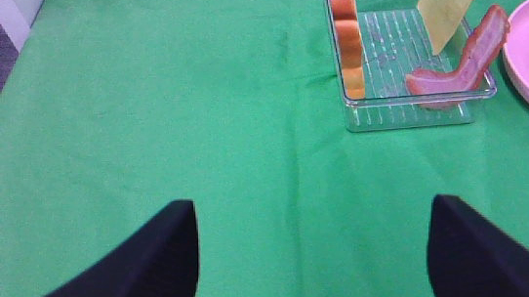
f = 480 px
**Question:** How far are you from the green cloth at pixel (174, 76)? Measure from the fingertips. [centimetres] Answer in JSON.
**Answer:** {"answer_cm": 40.4}

